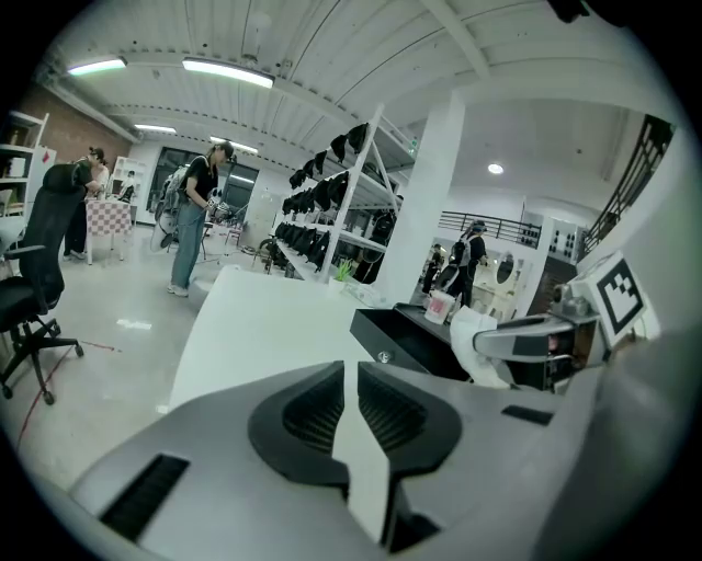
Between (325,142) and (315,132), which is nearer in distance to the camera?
(315,132)

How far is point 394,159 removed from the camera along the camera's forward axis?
4.403ft

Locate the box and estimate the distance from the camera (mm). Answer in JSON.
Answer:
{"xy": [408, 340], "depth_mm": 369}

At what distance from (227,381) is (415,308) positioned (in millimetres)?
442

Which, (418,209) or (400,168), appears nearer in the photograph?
(418,209)

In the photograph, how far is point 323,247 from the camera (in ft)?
3.428

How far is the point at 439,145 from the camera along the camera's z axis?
0.984 meters

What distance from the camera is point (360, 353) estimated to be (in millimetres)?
297

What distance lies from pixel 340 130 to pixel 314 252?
9.599 ft

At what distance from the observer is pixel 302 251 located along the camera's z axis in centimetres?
127.2

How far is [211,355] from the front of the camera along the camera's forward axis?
170 millimetres

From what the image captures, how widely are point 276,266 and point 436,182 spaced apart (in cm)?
296.3

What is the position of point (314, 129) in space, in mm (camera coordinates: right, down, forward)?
(-717, -2980, 2563)

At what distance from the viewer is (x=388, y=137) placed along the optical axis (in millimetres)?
1039

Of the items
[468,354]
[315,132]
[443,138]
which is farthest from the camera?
[315,132]

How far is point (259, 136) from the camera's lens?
2.913m

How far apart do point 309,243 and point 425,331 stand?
3.518 feet

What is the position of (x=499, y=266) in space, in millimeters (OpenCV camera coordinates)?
(2870, -264, 2561)
